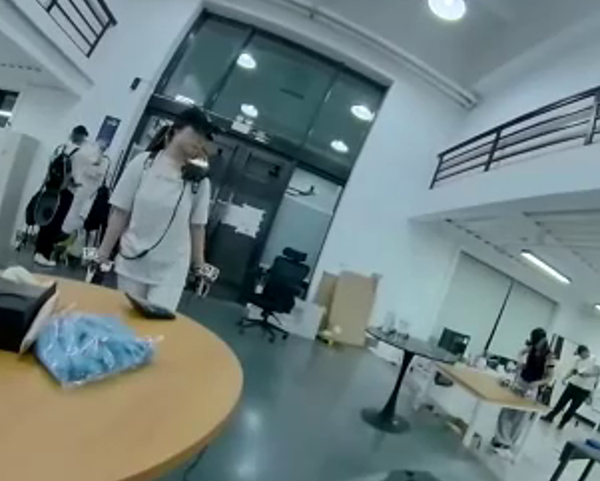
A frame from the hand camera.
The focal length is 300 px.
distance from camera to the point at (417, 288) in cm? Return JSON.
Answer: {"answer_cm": 426}
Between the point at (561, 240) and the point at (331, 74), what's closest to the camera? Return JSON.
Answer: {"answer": "point at (561, 240)"}
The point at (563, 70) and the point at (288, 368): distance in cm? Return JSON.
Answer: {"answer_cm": 426}
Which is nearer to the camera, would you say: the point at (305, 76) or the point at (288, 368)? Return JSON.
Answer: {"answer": "point at (288, 368)"}
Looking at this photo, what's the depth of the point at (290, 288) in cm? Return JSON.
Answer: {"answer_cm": 352}
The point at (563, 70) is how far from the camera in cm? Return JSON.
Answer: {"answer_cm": 244}
